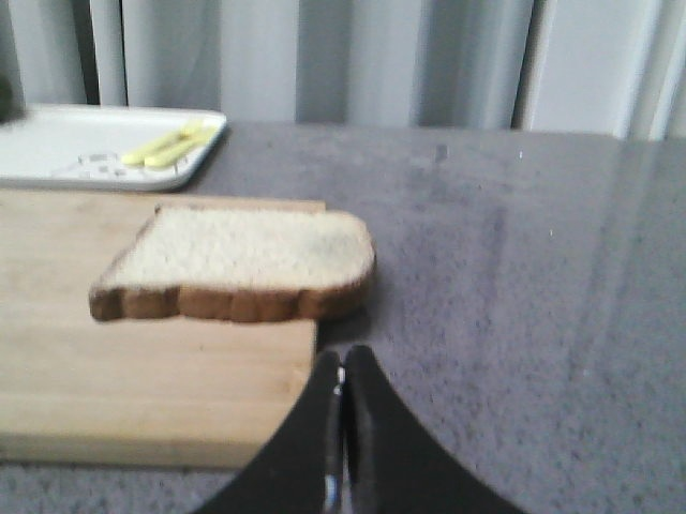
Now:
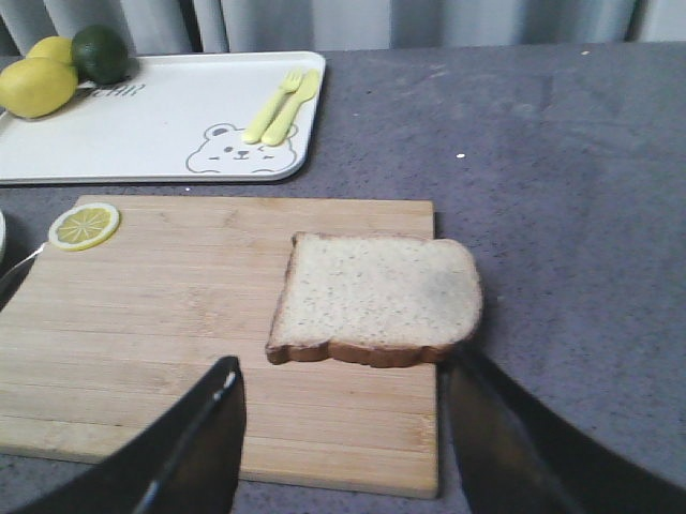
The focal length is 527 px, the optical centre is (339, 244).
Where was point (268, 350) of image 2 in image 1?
[92, 296]
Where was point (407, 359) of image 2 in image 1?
[280, 309]
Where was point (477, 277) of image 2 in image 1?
[369, 239]
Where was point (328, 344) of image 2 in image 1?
[178, 290]
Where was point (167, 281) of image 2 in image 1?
out of view
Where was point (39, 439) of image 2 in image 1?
out of view
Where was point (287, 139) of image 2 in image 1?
[174, 164]
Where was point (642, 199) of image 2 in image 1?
[537, 218]
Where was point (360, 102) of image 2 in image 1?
[259, 149]
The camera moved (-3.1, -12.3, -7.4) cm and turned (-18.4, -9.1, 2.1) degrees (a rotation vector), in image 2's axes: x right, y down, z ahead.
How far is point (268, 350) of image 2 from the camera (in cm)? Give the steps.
In image 1: (92, 296)
Lens distortion: small
Without the rotation = (92, 296) rotated by (18.4, 9.1, -2.1) degrees = (184, 134)
Disparity in y = 134 - 350 = -216 px
Pixels from centre = 134 - 244 = -110 px
Depth = (focal length * move down - pixels from centre * move ahead) / disparity = (527 * (-12.3) - (-110) * (-7.4)) / (-216) = (-6482.1 - 814) / (-216) = -7296.1 / (-216) = 33.8 cm
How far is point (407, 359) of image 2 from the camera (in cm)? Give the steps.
In image 1: (280, 309)
Lens distortion: small
Without the rotation = (280, 309) rotated by (18.4, 9.1, -2.1) degrees = (364, 138)
Disparity in y = 138 - 359 = -221 px
Pixels from centre = 138 - 244 = -106 px
Depth = (focal length * move down - pixels from centre * move ahead) / disparity = (527 * (-12.3) - (-106) * (-7.4)) / (-221) = (-6482.1 - 784.4) / (-221) = -7266.5 / (-221) = 32.9 cm
